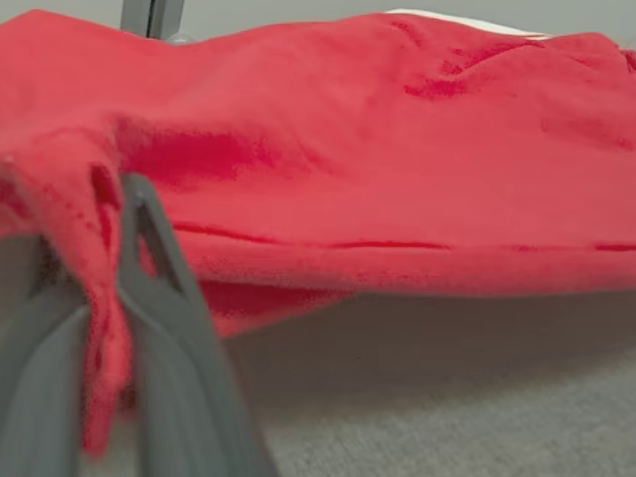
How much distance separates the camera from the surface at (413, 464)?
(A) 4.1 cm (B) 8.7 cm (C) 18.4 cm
C

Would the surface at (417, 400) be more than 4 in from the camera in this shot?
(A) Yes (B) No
A

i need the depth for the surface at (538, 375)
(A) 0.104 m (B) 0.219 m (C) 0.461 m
B

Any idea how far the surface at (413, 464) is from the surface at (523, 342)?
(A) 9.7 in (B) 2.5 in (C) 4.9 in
B

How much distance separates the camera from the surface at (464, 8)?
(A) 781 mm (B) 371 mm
A

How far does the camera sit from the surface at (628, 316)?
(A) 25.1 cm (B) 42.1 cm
A

